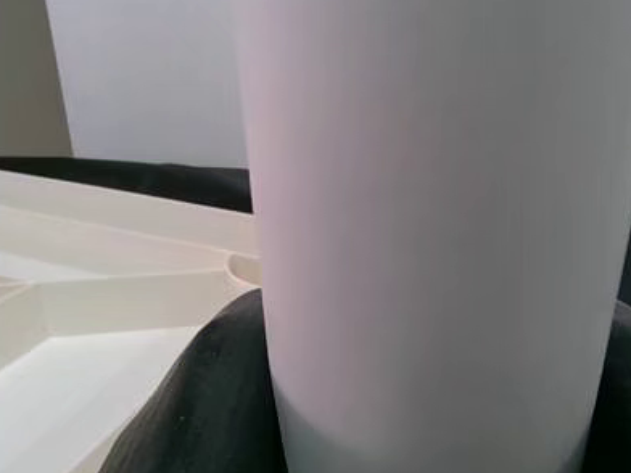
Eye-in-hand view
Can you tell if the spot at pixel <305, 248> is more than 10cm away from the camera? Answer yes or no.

No.

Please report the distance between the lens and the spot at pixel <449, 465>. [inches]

2.3in.

